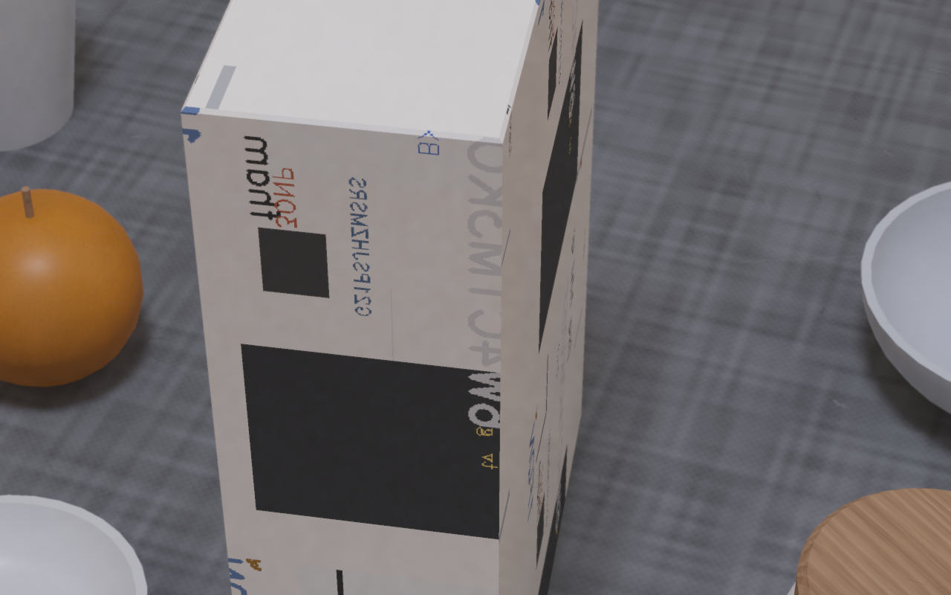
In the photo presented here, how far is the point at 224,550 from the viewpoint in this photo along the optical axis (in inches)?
25.51

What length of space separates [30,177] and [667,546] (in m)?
0.272

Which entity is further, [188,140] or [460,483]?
[460,483]

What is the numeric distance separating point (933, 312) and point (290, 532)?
0.959 ft

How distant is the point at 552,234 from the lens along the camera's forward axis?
534 millimetres

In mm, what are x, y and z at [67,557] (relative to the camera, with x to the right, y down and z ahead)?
(-115, 73, 634)

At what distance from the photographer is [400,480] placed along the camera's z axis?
480mm

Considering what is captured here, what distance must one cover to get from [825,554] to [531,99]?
11.4 centimetres

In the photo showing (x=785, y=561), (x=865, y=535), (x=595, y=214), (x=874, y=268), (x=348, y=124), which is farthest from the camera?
(x=595, y=214)

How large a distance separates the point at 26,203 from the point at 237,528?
8.04 inches

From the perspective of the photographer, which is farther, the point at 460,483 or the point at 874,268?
the point at 874,268

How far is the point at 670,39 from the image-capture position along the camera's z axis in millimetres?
844

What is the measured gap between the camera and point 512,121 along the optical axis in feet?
1.407

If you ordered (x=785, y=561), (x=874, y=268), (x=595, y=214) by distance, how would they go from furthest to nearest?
(x=595, y=214)
(x=874, y=268)
(x=785, y=561)

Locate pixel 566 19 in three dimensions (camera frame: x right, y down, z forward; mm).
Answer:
(21, -63, 512)

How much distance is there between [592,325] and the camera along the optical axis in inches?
28.41

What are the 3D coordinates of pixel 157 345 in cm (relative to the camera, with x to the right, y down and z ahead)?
(-10.1, 1.5, 71.5)

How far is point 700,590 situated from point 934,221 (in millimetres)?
160

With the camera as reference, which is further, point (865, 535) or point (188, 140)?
point (865, 535)

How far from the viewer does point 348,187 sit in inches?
16.94

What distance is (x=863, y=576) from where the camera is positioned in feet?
1.534

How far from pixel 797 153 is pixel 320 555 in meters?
0.343

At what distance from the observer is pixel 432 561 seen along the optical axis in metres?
0.495
